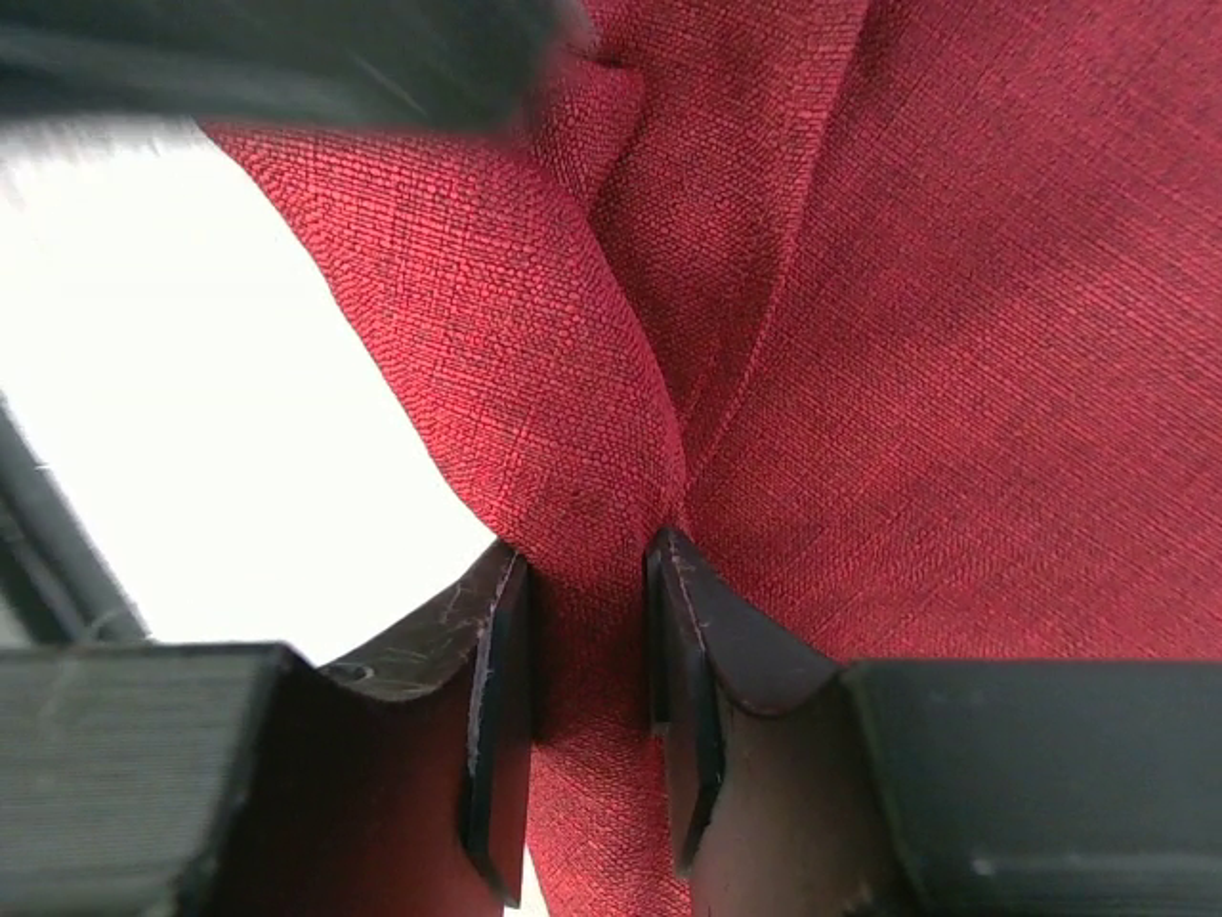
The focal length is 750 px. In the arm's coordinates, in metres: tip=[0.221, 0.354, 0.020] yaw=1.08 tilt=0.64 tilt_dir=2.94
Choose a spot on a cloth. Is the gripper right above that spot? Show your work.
Cloth: at (837, 287)
Where the gripper would land: (599, 547)
Offset right in the image ≈ 0.042 m
Offset up in the image ≈ 0.051 m
Image right, in the arm's axes = (cos(yaw), sin(yaw)) = (cos(1.08), sin(1.08)) = (0.471, 0.882)
Image up, in the arm's axes = (-sin(yaw), cos(yaw)) = (-0.882, 0.471)
Move = offset right × image right + offset up × image up = 0.042 × (0.471, 0.882) + 0.051 × (-0.882, 0.471) = (-0.025, 0.061) m
Goal = tip + move = (0.221, 0.354) + (-0.025, 0.061) = (0.196, 0.415) m
Length of the move = √((-0.025)² + 0.061²) = 0.066 m
Lined up (within 0.02 m)? 0.066 ≥ 0.02, so no
